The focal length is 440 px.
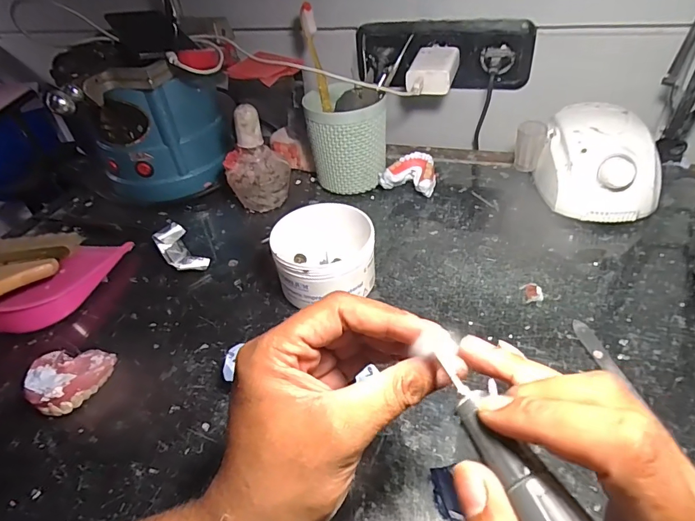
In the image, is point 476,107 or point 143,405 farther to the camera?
point 476,107

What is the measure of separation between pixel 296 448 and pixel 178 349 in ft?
0.764

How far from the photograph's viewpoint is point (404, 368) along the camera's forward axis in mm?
199

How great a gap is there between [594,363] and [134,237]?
0.480 m

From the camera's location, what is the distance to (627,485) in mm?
120

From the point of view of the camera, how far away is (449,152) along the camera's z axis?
2.017ft

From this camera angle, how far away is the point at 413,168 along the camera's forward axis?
0.539m

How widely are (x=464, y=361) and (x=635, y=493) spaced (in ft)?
0.288

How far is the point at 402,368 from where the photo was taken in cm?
19.9

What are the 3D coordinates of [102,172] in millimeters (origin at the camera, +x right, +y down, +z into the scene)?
(-328, -117, 589)

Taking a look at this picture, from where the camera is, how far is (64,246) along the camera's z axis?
1.546ft

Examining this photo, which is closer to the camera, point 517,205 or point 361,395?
point 361,395

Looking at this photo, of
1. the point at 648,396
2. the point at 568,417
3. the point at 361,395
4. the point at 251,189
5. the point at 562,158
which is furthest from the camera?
the point at 251,189

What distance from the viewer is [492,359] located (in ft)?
0.642

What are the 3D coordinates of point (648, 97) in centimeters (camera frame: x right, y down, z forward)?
(35.7, -19.4, 52.2)

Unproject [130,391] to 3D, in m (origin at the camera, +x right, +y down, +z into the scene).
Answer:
(-0.173, 0.105, 0.352)

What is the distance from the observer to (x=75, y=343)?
420mm

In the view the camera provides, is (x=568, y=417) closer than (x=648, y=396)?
Yes

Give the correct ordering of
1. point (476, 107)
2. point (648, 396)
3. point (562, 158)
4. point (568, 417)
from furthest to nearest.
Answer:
1. point (476, 107)
2. point (562, 158)
3. point (648, 396)
4. point (568, 417)

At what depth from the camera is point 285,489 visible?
0.600ft

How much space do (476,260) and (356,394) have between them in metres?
0.278

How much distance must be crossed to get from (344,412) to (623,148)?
1.334ft

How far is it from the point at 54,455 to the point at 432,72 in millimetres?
510
